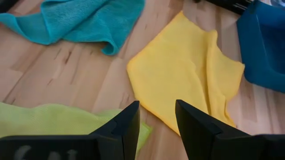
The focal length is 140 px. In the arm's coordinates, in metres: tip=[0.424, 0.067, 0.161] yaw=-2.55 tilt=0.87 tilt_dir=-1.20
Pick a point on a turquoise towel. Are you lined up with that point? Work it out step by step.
Turquoise towel: pixel (80, 19)
Spot straight below the gripper: (127, 135)
Error right in the picture: about -0.115 m
Error up in the picture: about 0.227 m
Picture right, in the arm's axes = (cos(yaw), sin(yaw)) = (cos(-2.55), sin(-2.55)) = (-0.830, -0.558)
Picture up, in the arm's axes = (-sin(yaw), cos(yaw)) = (0.558, -0.830)
Move = error right * picture right + error up * picture up = -0.115 * (-0.830, -0.558) + 0.227 * (0.558, -0.830) = (0.222, -0.124) m
Goal = tip + move = (0.424, 0.067) + (0.222, -0.124) = (0.646, -0.057) m
Length of the move = sqrt(0.222^2 + (-0.124)^2) = 0.254 m
Lined up (within 0.02 m)? 0.254 >= 0.02, so no
